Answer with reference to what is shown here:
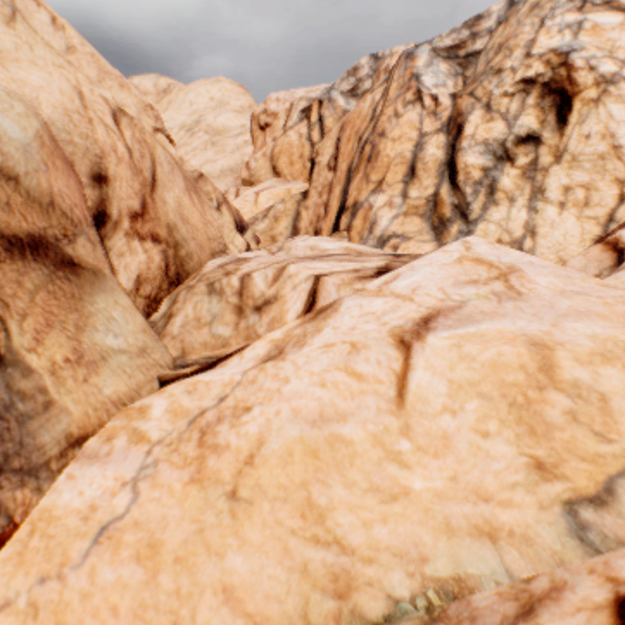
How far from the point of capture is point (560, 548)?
453 cm

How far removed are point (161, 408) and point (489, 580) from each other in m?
4.10

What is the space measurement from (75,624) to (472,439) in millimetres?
3796

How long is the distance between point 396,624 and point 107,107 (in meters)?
10.6

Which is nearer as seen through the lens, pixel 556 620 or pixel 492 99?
pixel 556 620

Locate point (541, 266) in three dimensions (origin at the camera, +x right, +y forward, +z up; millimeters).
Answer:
(3021, 6908, 608)

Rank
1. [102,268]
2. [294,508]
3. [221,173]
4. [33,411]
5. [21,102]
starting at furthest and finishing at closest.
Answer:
[221,173] > [102,268] > [21,102] > [33,411] > [294,508]

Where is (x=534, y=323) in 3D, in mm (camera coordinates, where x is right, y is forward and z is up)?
(2455, 5863, -114)

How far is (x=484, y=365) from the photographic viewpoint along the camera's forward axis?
552cm

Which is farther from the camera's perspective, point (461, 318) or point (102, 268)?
point (102, 268)

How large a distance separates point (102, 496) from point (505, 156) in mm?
15070

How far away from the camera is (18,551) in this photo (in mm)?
6086

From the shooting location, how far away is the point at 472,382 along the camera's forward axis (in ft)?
17.9

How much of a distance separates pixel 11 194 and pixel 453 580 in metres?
6.72

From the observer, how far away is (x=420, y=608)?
4.58 meters

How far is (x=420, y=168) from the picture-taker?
62.3ft

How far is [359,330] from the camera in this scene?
6218 mm

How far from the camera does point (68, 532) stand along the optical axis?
6.04 metres

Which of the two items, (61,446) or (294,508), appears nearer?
(294,508)

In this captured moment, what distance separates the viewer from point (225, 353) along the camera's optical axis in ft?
27.9

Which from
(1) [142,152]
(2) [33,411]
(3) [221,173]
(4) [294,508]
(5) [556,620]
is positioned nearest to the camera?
(5) [556,620]

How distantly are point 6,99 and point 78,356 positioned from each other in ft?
11.5

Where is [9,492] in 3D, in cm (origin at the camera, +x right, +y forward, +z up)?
(-291, 618, -171)
